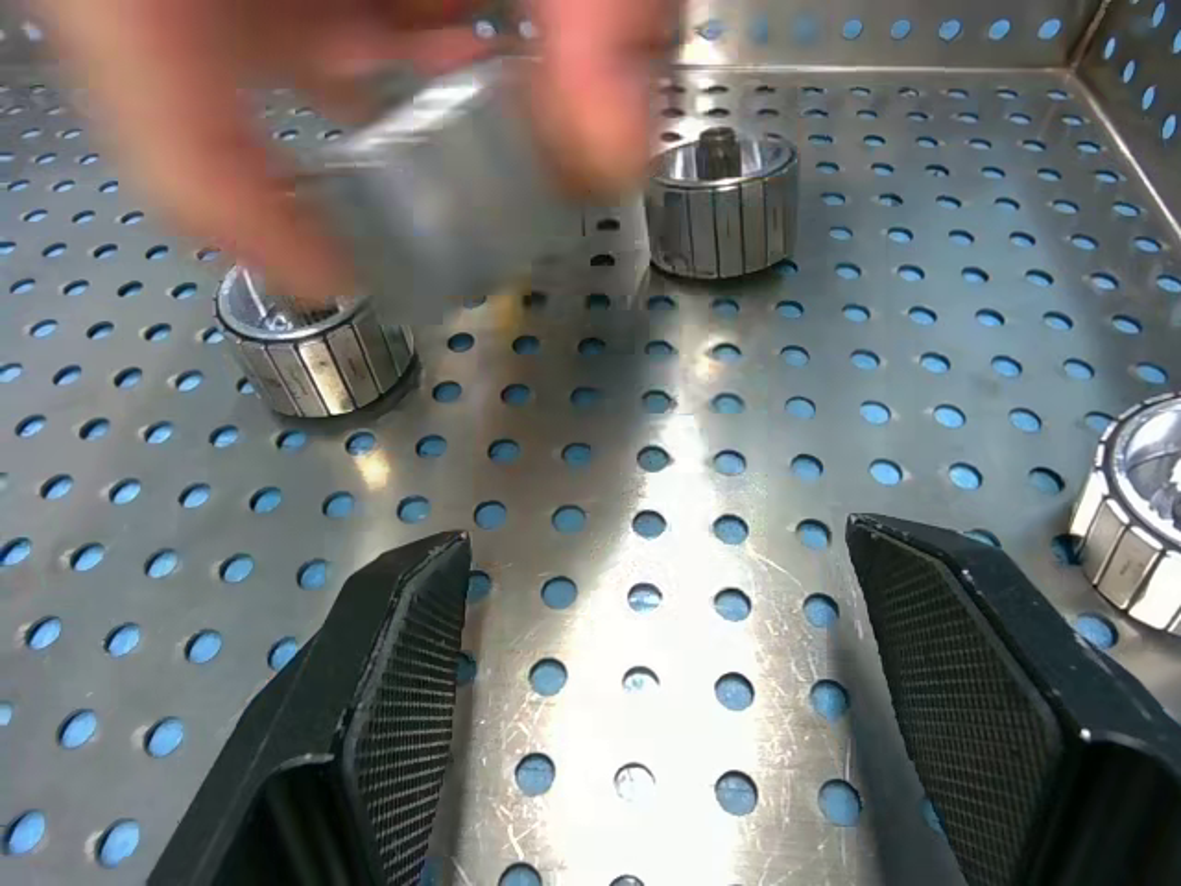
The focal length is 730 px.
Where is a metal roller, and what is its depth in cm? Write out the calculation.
Position in the image: (724, 192)
Endpoints: (646, 203), (796, 203)
Size in the image = 796 − 646 = 150 px
Real size ≈ 3.6 cm
Distance from the camera = focal length × real size / size in the image = 730 × 3.6 / 150 = 17.5 cm
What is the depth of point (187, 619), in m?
0.134
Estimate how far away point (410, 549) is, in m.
0.097
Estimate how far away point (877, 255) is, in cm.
18.8
